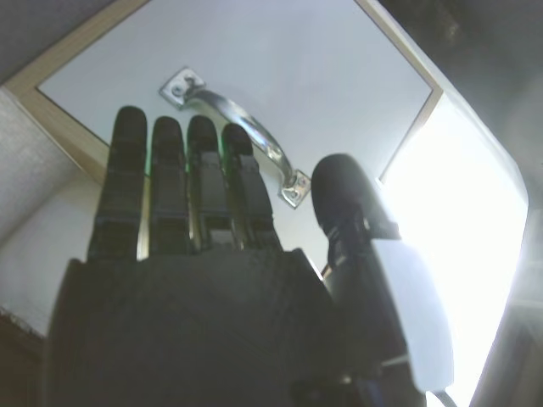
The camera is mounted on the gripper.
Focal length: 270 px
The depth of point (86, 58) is 0.181 m.
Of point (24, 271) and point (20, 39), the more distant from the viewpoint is point (24, 271).
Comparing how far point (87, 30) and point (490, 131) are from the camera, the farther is point (490, 131).
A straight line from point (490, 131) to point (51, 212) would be 0.893 m long.
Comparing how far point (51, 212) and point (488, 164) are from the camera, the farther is point (488, 164).
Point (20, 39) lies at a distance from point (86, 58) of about 0.038 m.
